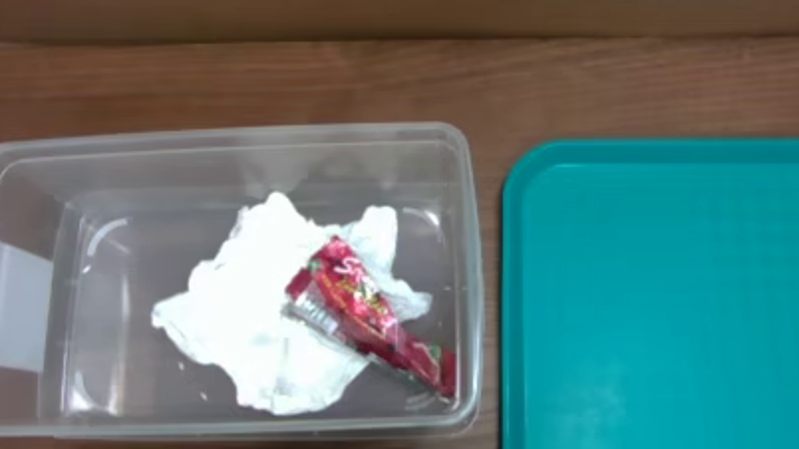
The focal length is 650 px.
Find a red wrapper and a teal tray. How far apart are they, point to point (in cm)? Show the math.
Red wrapper: pixel (340, 304), depth ≈ 42.8 cm
Teal tray: pixel (694, 388), depth ≈ 45.8 cm
Gap in the image plane ≈ 25.4 cm
Depth gap = 45.8 - 42.8 = 3.0 cm
Distance = √(gap in the image plane² + depth gap²) = √(25.4² + 3.0²) = 25.6 cm
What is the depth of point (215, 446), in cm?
46.0
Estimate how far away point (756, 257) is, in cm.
47.7
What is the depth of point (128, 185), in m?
0.46
